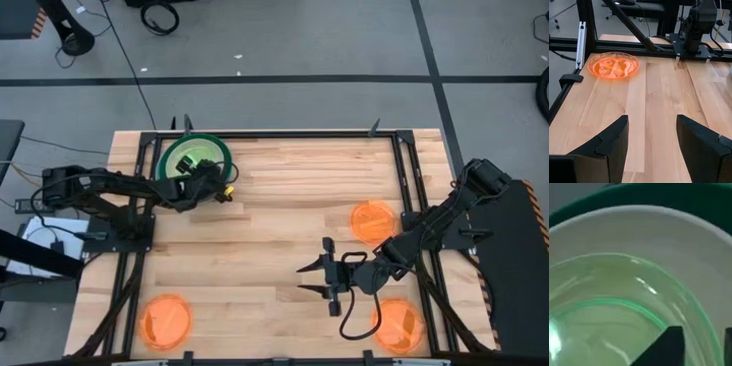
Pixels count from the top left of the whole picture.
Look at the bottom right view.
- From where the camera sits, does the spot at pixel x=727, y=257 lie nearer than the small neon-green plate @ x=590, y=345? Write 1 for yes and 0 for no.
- 1
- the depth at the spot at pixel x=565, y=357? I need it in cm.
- 18.9 cm
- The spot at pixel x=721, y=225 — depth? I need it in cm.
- 17.2 cm
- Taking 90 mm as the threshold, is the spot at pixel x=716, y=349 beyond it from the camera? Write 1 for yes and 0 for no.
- 1
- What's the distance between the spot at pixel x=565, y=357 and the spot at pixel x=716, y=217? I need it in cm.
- 9.7 cm
